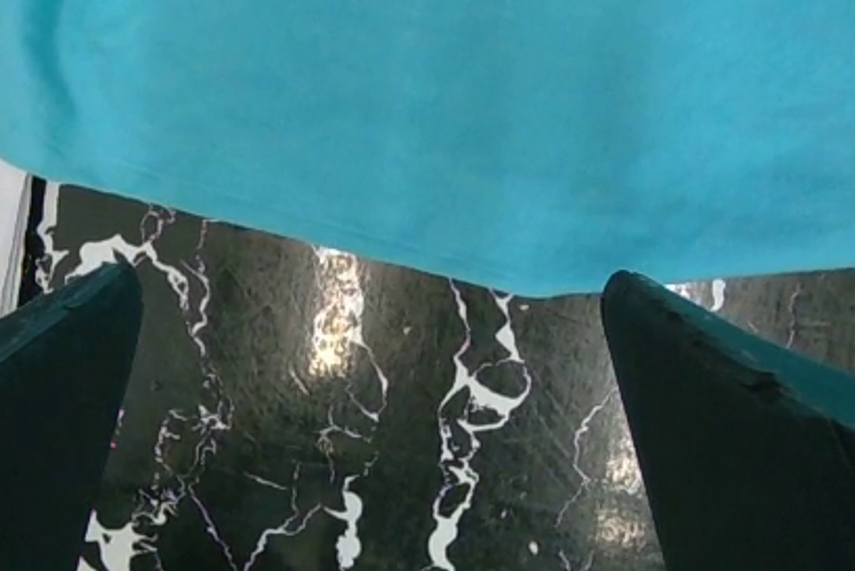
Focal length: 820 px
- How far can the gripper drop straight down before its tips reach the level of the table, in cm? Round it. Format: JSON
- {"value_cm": 12}
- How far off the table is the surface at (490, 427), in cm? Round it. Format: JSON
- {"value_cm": 0}
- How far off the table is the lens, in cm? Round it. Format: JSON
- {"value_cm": 26}
